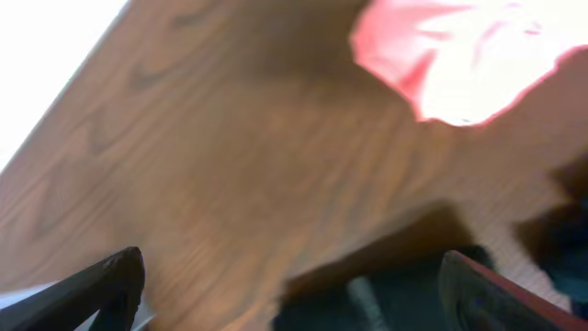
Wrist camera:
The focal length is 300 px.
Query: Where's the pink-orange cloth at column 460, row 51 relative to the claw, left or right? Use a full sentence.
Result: Relative to my fingers, the pink-orange cloth at column 460, row 51 is on my right.
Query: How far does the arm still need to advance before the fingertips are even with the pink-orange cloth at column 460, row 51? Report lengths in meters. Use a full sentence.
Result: In the gripper's forward direction, the gap from the tips to the pink-orange cloth at column 460, row 51 measures 0.128 m.
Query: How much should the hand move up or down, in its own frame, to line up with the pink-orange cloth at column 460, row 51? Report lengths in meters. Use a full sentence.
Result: The gripper's vertical error to the pink-orange cloth at column 460, row 51, expressed in its own frame, is 0.058 m up.
